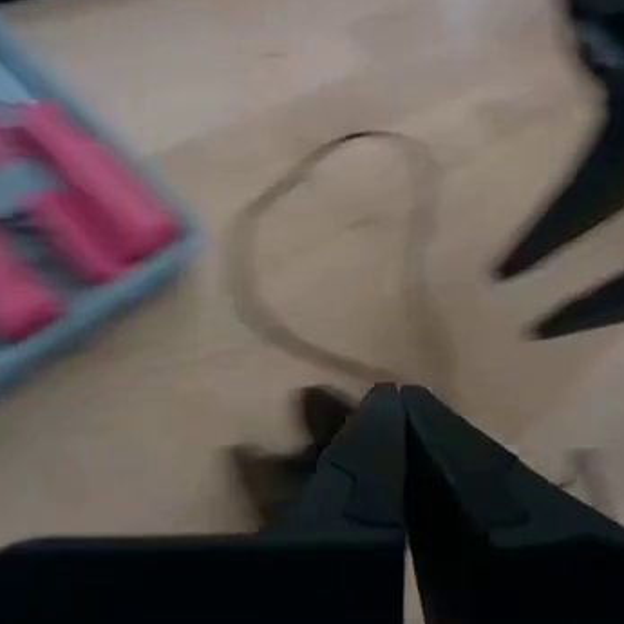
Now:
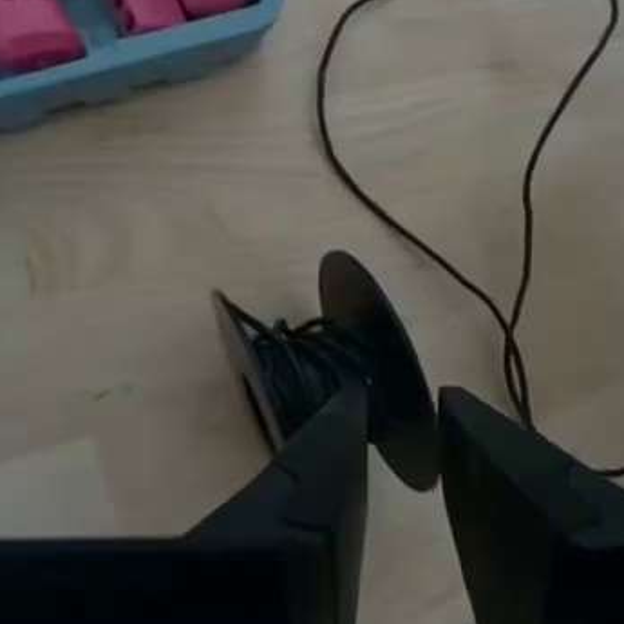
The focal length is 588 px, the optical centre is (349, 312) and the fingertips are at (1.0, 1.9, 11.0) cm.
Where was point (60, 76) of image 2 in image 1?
[56, 331]
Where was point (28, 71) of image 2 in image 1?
[28, 336]
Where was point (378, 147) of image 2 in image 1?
[302, 305]
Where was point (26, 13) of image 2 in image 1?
[16, 296]
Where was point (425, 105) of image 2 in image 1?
[323, 266]
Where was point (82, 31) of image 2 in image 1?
[60, 294]
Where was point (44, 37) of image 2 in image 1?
[34, 308]
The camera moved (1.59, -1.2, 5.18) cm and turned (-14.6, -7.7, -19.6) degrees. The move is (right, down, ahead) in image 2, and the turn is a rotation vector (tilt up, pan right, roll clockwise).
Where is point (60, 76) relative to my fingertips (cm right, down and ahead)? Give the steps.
Match in image 1: (56, 331)
Lens distortion: small
With the camera's turn undone = (56, 331) rotated by (14.6, 7.7, 19.6) degrees = (173, 98)
Disparity in x = 173 - 60 = 113 px
Pixels from centre = 173 - 349 = -176 px
Depth = (focal length * move right - pixels from centre * move ahead) / disparity = (588 * 1.59 - (-176) * 5.18) / 113 = (934.92 - (-911.68)) / 113 = 1846.6 / 113 = 16.3 cm
Right of the camera = (x - centre x) * depth / focal length = (60 - 349) * 16.3 / 588 = -8.0 cm
Down from the camera = (y - centre y) * depth / focal length = (76 - 312) * 16.3 / 588 = -6.5 cm
From the fingertips = (right, down, depth) - fingertips = (-8.0, -6.5, 16.3) - (1.0, 1.9, 11.0) = (-9.0, -8.4, 5.3) cm
Between the fingers? no
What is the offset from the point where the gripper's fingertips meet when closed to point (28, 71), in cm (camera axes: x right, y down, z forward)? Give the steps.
Match in image 1: (28, 336)
Lens distortion: small
With the camera's turn undone = (28, 336) rotated by (14.6, 7.7, 19.6) degrees = (147, 95)
Disparity in x = 147 - 28 = 119 px
Pixels from centre = 147 - 349 = -202 px
Depth = (focal length * move right - pixels from centre * move ahead) / disparity = (588 * 1.59 - (-202) * 5.18) / 119 = (934.92 - (-1046.36)) / 119 = 1981.28 / 119 = 16.6 cm
Right of the camera ≈ -9.2 cm
Down from the camera ≈ -6.9 cm
From the fingertips = (right, down, depth) - fingertips = (-9.2, -6.9, 16.6) - (1.0, 1.9, 11.0) = (-10.2, -8.8, 5.6) cm
Between the fingers? no
